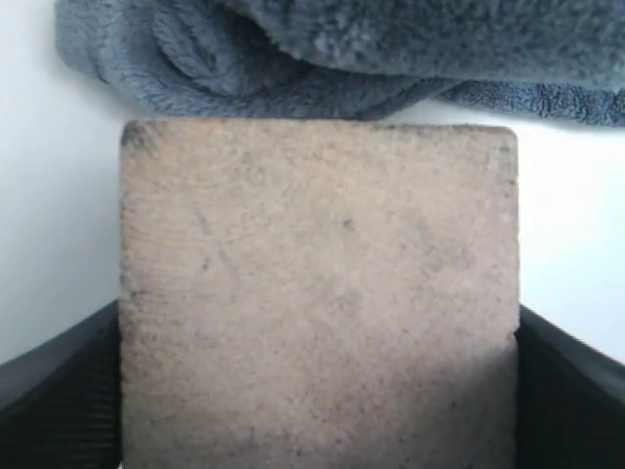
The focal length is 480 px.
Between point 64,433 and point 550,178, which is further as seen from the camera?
point 550,178

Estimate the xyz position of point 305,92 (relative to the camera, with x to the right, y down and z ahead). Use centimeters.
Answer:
(-0.2, -3.9, 15.1)

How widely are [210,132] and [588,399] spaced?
0.078 metres

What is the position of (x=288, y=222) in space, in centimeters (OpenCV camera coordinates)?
(-0.4, 0.1, 9.1)

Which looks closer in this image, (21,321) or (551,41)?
(551,41)

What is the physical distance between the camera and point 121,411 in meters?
0.093

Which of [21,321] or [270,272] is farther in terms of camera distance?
[21,321]

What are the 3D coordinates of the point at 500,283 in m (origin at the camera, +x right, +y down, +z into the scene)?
(0.037, 0.013, 0.094)

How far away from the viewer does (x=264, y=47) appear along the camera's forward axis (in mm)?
143

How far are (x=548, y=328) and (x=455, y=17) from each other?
0.211 feet

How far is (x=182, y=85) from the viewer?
0.512ft

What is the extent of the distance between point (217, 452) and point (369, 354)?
0.034 meters

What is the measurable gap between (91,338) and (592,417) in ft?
0.289

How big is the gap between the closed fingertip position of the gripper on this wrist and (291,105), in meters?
0.077

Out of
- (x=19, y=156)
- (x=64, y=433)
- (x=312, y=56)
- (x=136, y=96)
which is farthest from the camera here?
(x=19, y=156)

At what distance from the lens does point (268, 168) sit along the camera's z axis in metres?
0.091

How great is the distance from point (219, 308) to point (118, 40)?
9.9 cm

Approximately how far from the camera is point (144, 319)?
0.090 m

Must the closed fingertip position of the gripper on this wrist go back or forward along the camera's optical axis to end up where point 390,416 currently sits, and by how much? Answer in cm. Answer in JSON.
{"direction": "back", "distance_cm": 2.7}

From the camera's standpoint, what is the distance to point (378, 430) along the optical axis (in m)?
0.093

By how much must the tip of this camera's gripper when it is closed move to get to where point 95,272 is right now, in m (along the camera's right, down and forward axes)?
(-0.082, -0.013, 0.061)

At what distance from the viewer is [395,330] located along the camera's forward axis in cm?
9.3

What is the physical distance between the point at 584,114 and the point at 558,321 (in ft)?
0.323

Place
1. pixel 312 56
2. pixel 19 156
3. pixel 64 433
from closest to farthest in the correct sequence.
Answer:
pixel 64 433 < pixel 312 56 < pixel 19 156

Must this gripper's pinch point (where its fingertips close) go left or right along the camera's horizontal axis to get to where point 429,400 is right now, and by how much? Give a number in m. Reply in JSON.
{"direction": "right", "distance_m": 0.021}

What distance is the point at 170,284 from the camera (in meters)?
0.090

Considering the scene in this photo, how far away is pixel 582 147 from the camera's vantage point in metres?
0.179
